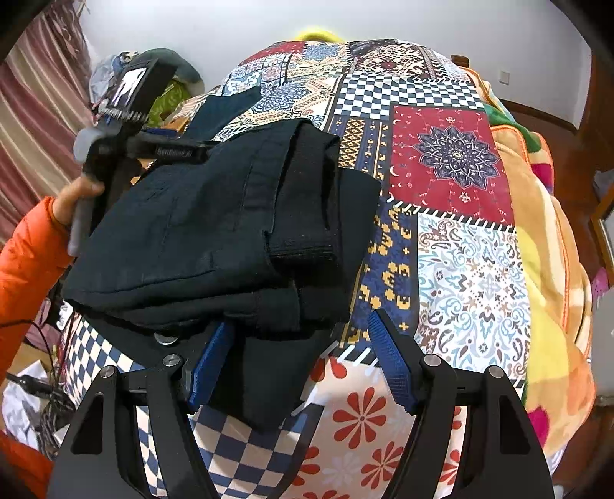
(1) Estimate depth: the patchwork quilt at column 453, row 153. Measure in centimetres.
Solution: About 24.0 cm from the camera.
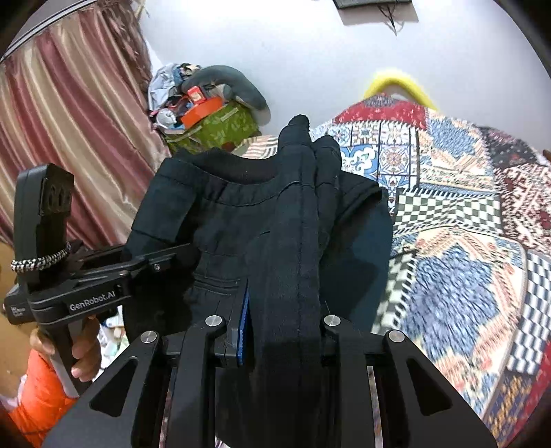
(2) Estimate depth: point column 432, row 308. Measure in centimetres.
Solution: About 14.1 cm from the camera.
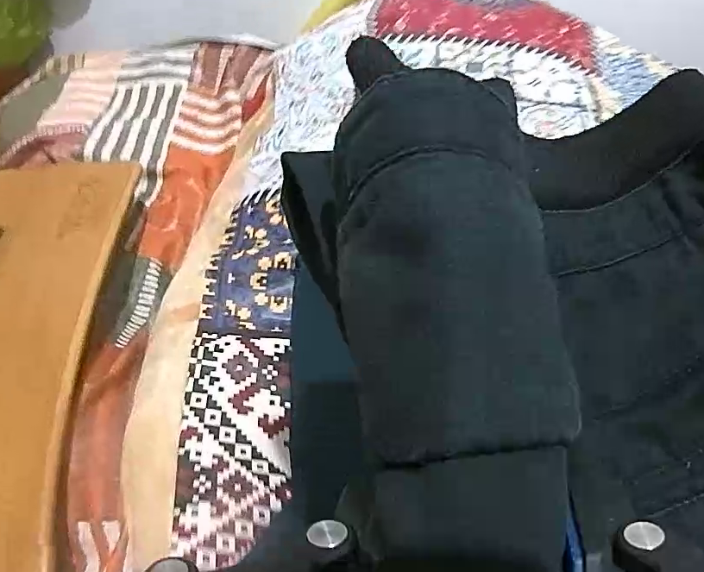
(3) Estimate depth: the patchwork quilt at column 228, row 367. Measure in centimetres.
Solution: About 32.5 cm from the camera.
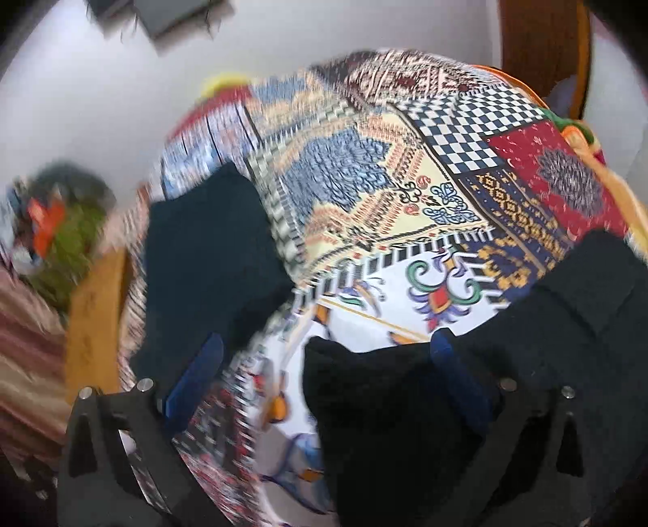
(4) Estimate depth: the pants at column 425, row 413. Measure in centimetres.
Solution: About 7.6 cm from the camera.
